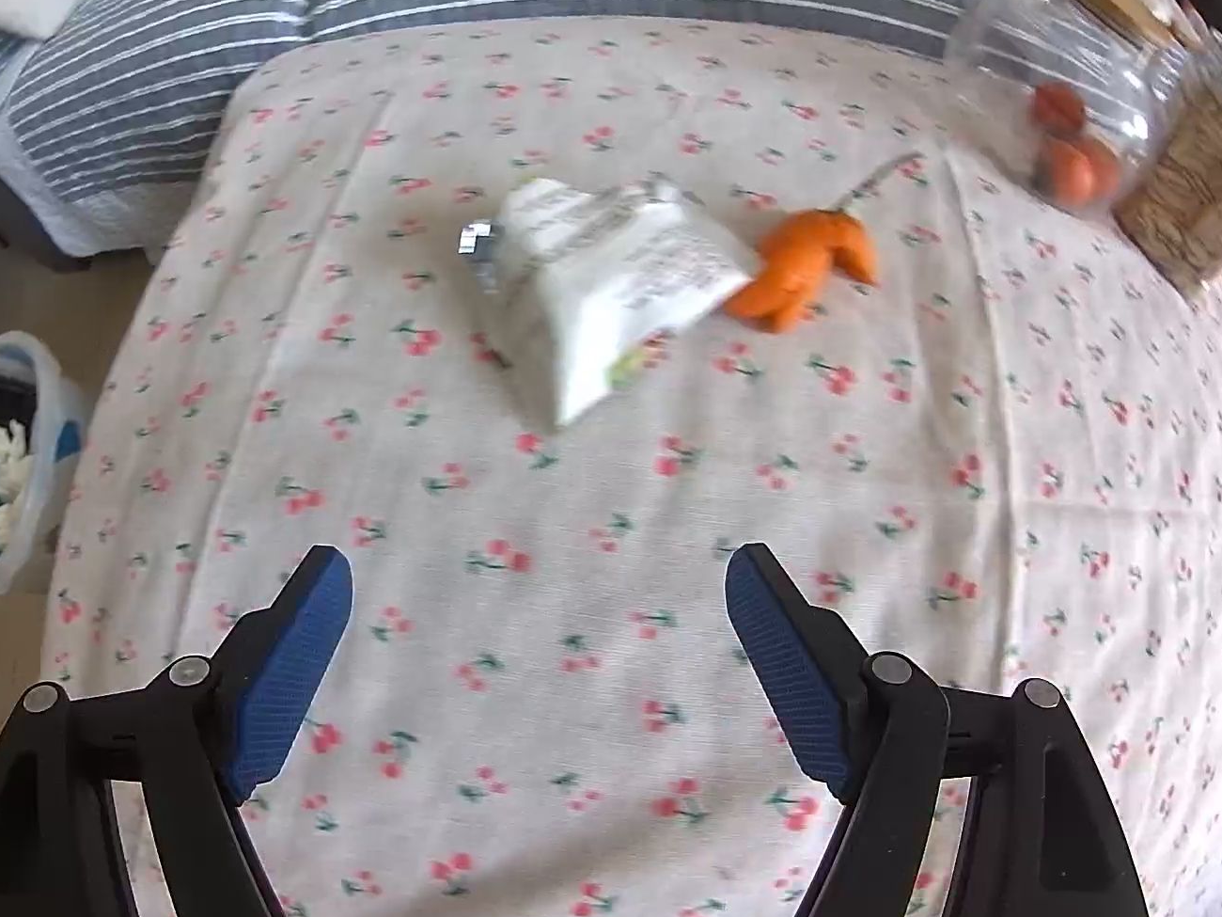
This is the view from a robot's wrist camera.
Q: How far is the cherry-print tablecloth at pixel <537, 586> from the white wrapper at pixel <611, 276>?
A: 10.3cm
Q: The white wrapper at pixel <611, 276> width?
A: 8.9cm
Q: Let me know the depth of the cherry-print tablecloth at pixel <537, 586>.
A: 17.8cm
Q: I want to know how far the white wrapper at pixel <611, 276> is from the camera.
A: 18.7cm
